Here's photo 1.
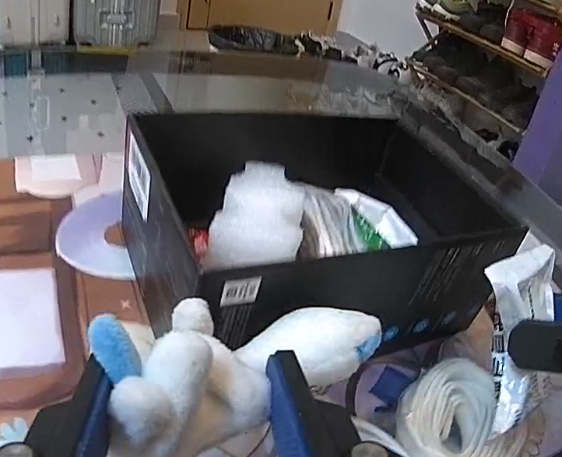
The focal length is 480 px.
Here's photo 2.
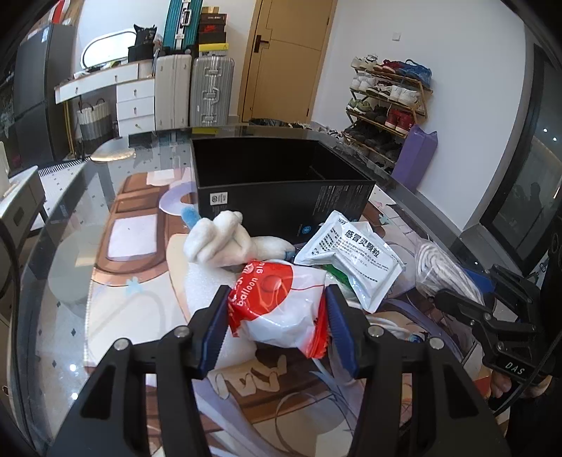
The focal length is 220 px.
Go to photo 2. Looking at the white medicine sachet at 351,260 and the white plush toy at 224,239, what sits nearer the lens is the white plush toy.
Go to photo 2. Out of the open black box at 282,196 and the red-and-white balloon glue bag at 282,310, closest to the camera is the red-and-white balloon glue bag.
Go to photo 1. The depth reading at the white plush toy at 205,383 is 4.2 inches.
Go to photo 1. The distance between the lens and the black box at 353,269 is 6.8 inches.
